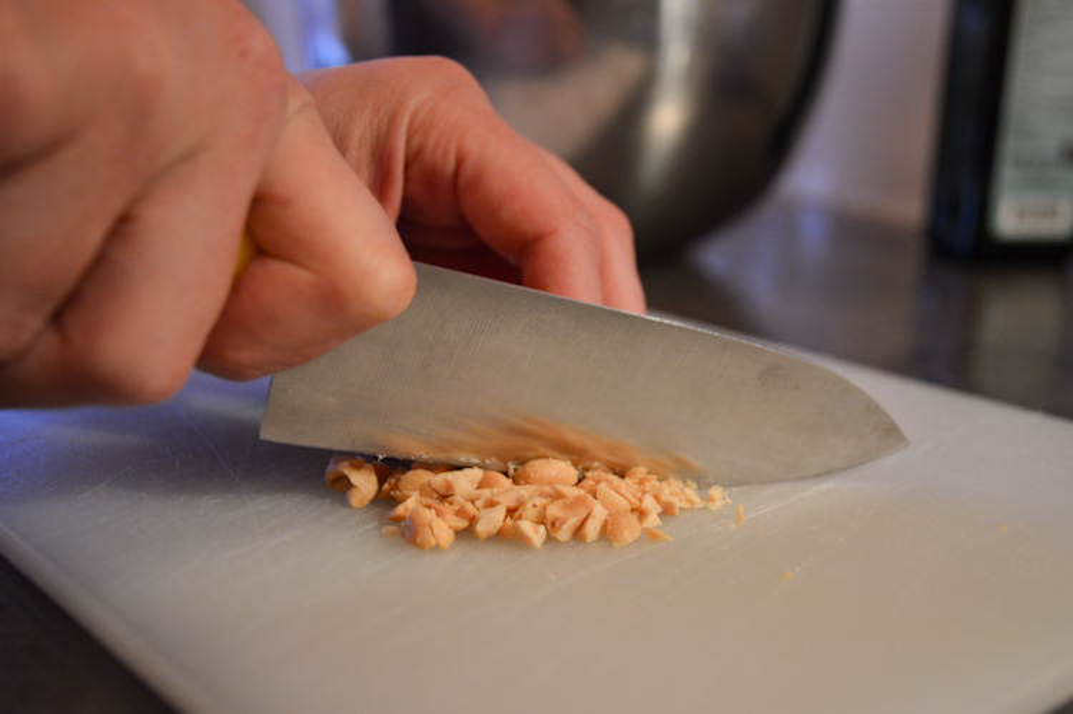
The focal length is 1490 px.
### In the real world, how wide is the knife at <570, 391>? In centimeters, please. Digits only.
3.8

### camera to the knife at <570, 391> distance pls
In centimeters, please. Digits only.
38.5

